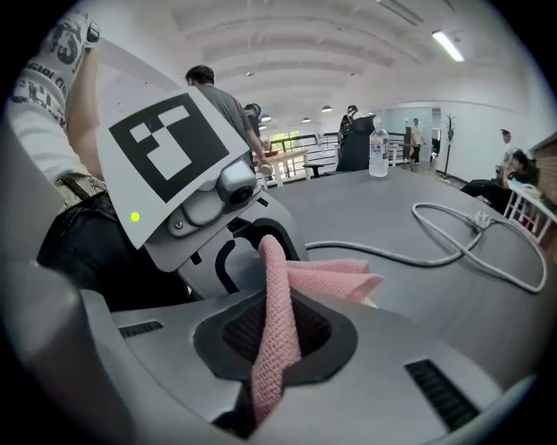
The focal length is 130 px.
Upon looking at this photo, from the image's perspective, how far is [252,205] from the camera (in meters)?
0.119

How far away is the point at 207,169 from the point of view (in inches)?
2.73

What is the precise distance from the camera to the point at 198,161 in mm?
65

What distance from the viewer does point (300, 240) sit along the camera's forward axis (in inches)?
5.50

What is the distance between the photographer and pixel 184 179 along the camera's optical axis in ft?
0.195

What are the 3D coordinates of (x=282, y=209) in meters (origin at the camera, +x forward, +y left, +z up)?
(0.135, -0.002, 0.011)

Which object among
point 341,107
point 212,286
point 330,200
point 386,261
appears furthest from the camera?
point 341,107

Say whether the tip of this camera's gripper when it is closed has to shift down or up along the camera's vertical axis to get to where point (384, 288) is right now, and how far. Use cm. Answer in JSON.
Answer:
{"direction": "down", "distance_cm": 2.4}

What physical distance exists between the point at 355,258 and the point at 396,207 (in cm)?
19.7

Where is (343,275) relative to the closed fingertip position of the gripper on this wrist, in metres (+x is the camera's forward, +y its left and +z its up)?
(0.004, -0.066, 0.002)

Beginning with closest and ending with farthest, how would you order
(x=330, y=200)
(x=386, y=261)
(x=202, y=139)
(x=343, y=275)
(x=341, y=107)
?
(x=202, y=139) < (x=343, y=275) < (x=386, y=261) < (x=330, y=200) < (x=341, y=107)

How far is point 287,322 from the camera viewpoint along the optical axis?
68 millimetres

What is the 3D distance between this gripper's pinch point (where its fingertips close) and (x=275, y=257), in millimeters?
22

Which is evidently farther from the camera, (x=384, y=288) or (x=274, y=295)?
(x=384, y=288)

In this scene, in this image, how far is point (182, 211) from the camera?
0.238 feet

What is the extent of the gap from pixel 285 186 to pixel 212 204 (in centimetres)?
43.1

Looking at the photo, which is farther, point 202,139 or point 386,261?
point 386,261

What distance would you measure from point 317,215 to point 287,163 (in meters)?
3.543

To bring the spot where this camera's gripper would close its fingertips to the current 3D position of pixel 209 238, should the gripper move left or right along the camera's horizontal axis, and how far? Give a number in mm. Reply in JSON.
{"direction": "left", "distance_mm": 46}

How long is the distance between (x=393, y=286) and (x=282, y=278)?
0.135 meters

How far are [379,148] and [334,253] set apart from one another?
17.69 inches

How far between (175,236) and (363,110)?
6288 millimetres

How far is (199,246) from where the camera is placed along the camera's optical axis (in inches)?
3.32

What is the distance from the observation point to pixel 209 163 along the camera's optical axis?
0.070 m

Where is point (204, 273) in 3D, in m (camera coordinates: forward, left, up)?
(0.084, 0.055, -0.038)

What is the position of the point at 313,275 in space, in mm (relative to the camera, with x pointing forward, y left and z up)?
(116, -31, -52)

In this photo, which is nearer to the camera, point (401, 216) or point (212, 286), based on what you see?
point (212, 286)
